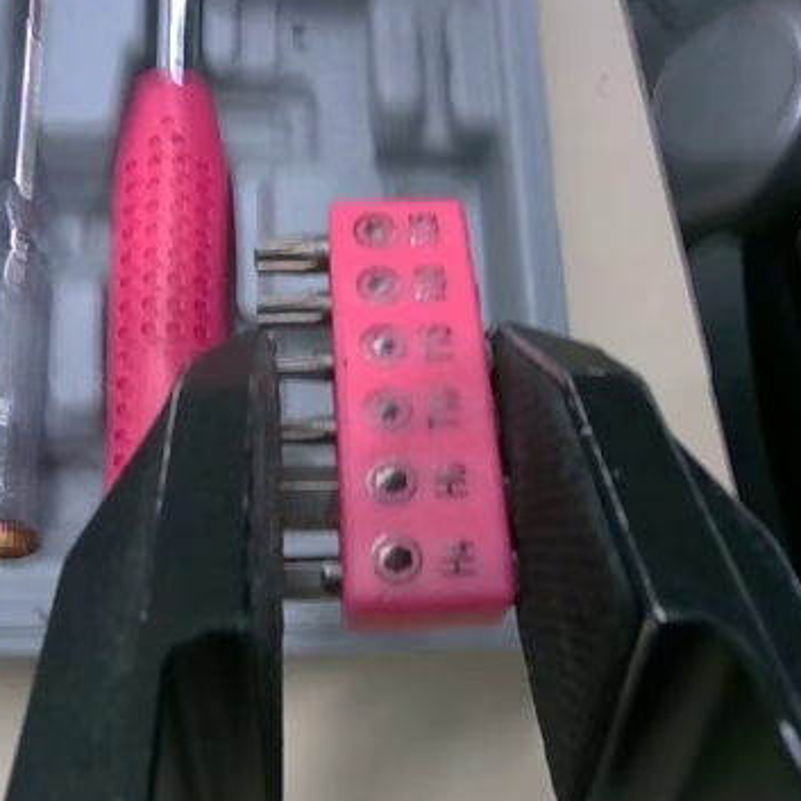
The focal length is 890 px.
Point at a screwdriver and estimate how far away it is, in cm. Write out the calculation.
Location: (169, 309)
Edges: (114, 184), (228, 184)
Size in pixels = 228 - 114 = 114 px
Actual size ≈ 2.2 cm
Distance from the camera = focal length × actual size / size in pixels = 890 × 2.2 / 114 = 17.2 cm
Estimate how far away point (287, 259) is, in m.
0.103
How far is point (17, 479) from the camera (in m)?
0.157
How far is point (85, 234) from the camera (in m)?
0.174
